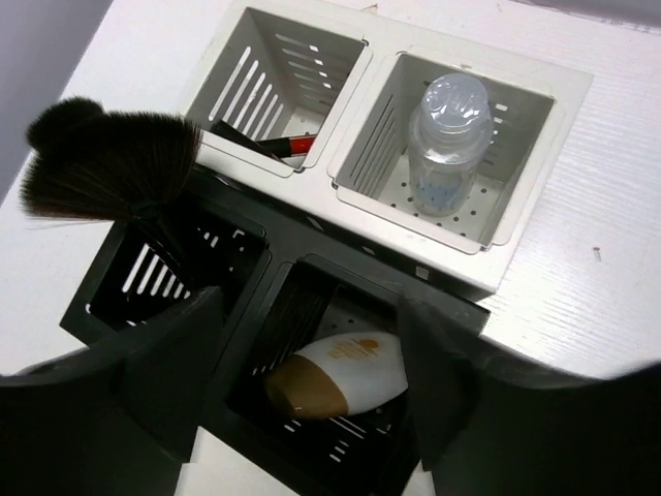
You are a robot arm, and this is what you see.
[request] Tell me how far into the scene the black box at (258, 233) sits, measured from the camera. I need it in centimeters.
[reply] It's 19.5 cm away.
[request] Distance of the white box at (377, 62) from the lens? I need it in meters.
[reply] I'd estimate 0.199 m.
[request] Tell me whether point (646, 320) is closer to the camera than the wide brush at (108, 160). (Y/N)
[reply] N
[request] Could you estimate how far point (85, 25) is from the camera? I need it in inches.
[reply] About 18.1 in from the camera.
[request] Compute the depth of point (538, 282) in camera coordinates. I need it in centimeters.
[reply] It's about 28.4 cm away.
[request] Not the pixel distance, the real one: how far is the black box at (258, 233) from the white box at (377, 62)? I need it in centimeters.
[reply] Looks like 10.2 cm.
